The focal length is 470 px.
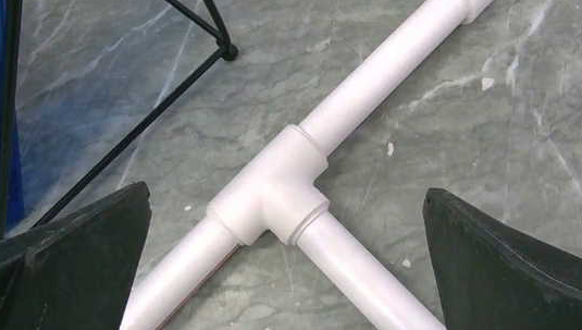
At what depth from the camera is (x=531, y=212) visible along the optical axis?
26.7cm

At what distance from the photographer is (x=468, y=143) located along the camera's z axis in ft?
0.93

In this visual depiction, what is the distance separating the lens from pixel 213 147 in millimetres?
303

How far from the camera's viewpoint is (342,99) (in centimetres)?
27.1

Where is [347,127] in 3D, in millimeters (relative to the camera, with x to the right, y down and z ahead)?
(33, -22, 272)

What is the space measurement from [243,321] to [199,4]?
0.21m

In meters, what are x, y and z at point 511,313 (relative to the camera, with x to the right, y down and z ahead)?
(0.041, 0.028, 0.089)

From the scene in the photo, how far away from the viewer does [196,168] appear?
0.30 metres

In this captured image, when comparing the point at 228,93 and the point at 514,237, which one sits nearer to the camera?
the point at 514,237

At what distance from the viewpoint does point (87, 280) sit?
11.0 centimetres

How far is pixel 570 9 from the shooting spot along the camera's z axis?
11.66 inches

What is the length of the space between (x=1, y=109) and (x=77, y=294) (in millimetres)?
145

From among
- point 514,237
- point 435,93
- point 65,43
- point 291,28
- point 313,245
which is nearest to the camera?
point 514,237

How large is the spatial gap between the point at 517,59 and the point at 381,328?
0.608ft

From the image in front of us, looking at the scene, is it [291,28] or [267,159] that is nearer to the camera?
[267,159]

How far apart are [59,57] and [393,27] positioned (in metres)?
0.24

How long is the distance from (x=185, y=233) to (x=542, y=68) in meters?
0.24

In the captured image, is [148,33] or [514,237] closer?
[514,237]

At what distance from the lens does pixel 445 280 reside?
0.421 ft

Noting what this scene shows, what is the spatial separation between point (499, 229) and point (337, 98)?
0.572 feet

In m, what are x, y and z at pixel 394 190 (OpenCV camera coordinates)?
(0.062, 0.015, 0.281)

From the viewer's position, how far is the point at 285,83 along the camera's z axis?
1.012ft

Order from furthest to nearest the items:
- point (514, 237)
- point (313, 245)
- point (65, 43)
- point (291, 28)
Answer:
point (65, 43)
point (291, 28)
point (313, 245)
point (514, 237)
